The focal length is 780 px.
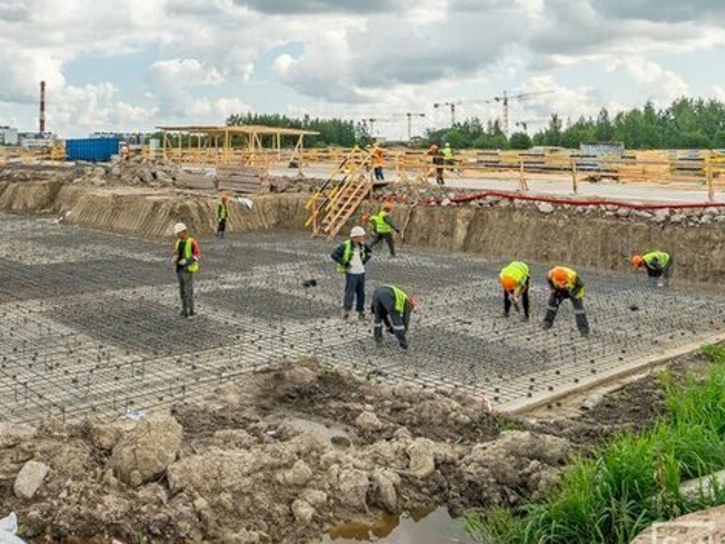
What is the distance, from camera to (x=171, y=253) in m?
15.9

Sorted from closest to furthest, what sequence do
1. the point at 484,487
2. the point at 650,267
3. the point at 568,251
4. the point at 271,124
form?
the point at 484,487, the point at 650,267, the point at 568,251, the point at 271,124

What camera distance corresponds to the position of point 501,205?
18.4 m

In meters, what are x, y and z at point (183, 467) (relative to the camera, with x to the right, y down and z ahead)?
(-1.21, 1.31, 5.17)

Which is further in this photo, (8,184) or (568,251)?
(8,184)

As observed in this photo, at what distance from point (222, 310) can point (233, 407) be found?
4.09 m

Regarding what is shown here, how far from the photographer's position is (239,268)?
14.1 meters

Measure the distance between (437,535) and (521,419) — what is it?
6.37ft

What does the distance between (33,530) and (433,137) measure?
6101cm

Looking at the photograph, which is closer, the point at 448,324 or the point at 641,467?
the point at 641,467

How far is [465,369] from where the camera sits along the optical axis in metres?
8.28

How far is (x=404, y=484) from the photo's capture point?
5.57 metres

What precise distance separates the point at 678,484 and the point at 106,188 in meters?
20.3

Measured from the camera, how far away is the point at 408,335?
9658 millimetres

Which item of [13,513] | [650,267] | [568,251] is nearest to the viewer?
[13,513]

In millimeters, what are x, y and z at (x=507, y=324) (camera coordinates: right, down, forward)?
(1788, 658, 10371)

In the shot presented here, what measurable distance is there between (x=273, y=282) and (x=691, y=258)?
25.7 ft

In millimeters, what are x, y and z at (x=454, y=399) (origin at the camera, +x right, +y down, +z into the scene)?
(776, 1118, 7105)

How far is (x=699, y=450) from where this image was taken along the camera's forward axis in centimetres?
554

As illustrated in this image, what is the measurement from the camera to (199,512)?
487 cm

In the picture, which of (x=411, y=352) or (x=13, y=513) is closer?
(x=13, y=513)

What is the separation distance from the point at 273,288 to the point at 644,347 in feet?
17.6

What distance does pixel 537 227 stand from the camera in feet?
56.6
